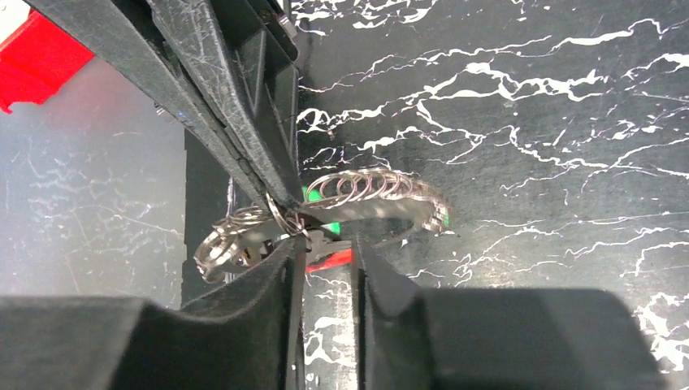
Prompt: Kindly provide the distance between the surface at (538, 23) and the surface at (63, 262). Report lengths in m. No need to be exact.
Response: 0.56 m

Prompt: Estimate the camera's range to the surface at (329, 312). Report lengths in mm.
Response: 311 mm

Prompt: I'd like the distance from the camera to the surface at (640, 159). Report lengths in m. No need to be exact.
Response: 0.28 m

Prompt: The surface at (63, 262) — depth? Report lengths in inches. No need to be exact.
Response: 16 in

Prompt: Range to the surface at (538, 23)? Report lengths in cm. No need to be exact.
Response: 33 cm

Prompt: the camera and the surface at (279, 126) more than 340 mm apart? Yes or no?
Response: No

